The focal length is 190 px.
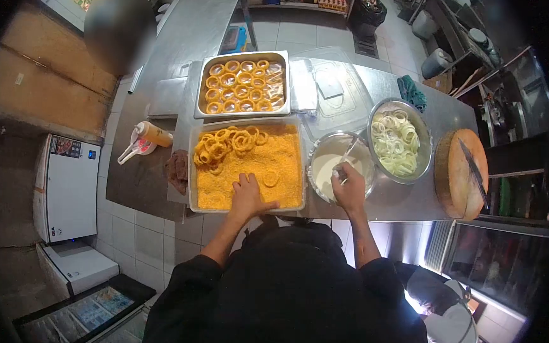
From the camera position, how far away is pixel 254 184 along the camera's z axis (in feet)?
1.771

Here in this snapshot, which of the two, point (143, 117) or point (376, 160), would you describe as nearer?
point (376, 160)

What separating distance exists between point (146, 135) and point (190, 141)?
0.184 metres

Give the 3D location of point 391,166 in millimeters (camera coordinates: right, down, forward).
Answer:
(392, -17, 564)

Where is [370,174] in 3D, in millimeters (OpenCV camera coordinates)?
(294, 7, 543)

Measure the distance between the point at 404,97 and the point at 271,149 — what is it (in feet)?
1.936

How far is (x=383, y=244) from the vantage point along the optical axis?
140.8 centimetres

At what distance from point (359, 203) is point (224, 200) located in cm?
41.5

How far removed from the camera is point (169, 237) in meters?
1.517

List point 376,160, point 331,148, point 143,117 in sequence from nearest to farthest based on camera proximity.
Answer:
point 376,160, point 331,148, point 143,117

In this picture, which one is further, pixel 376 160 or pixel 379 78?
pixel 379 78

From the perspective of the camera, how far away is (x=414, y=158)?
1.811 ft

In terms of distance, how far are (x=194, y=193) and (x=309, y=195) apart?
1.238 feet

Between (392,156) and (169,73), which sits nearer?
(392,156)

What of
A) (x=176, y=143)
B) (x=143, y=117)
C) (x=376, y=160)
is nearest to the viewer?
(x=376, y=160)

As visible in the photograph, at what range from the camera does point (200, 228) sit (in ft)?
4.844

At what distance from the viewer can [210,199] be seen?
0.617 meters

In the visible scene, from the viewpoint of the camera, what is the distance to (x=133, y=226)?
1.486 metres

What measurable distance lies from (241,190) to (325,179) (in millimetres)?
259

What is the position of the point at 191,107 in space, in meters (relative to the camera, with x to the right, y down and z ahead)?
(-0.316, -0.249, 0.666)

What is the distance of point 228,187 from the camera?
2.015 feet

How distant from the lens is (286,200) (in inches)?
22.92

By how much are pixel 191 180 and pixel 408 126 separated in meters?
0.778
